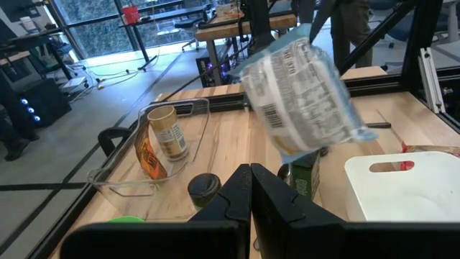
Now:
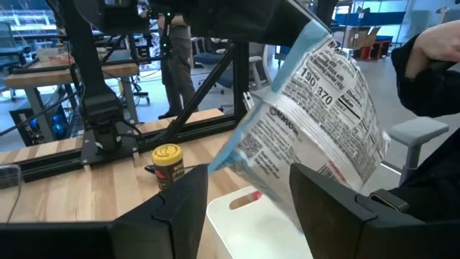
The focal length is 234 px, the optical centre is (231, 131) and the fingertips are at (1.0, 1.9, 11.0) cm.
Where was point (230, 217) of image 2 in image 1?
[368, 178]
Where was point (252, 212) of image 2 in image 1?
[396, 181]
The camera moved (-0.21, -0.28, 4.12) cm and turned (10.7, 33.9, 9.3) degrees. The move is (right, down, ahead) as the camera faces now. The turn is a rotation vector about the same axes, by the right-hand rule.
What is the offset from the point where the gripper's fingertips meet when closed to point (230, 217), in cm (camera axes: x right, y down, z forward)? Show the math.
Same point in image 1: (368, 178)
Lens distortion: small
With the camera's turn undone = (368, 178) rotated by (-10.7, -33.9, -9.3) degrees = (227, 206)
Parallax in y = 206 - 217 = -11 px
Pixels from centre = 206 - 131 = 75 px
Depth = (focal length * move down - pixels from centre * move ahead) / parallax = (234 * (-0.28) - 75 * 4.12) / (-11) = (-65.52 - 309) / (-11) = -374.52 / (-11) = 34.0 cm
Right of the camera = (x - centre x) * depth / focal length = (230 - 231) * 34.0 / 234 = -0.1 cm
Down from the camera = (y - centre y) * depth / focal length = (217 - 131) * 34.0 / 234 = 12.5 cm
Offset = (right, down, depth) - fingertips = (-0.1, 12.5, 34.0) - (1.0, 1.9, 11.0) = (-1.1, 10.6, 23.0) cm
Between the fingers? no
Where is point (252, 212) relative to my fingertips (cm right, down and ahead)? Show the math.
Same point in image 1: (396, 181)
Lens distortion: small
With the camera's turn undone = (396, 181) rotated by (-10.7, -33.9, -9.3) degrees = (247, 202)
Parallax in y = 202 - 212 = -10 px
Pixels from centre = 202 - 131 = 71 px
Depth = (focal length * move down - pixels from centre * move ahead) / parallax = (234 * (-0.28) - 71 * 4.12) / (-10) = (-65.52 - 292.52) / (-10) = -358.04 / (-10) = 35.8 cm
Right of the camera = (x - centre x) * depth / focal length = (252 - 231) * 35.8 / 234 = 3.2 cm
Down from the camera = (y - centre y) * depth / focal length = (212 - 131) * 35.8 / 234 = 12.4 cm
Offset = (right, down, depth) - fingertips = (3.2, 12.4, 35.8) - (1.0, 1.9, 11.0) = (2.2, 10.5, 24.8) cm
Between the fingers? no
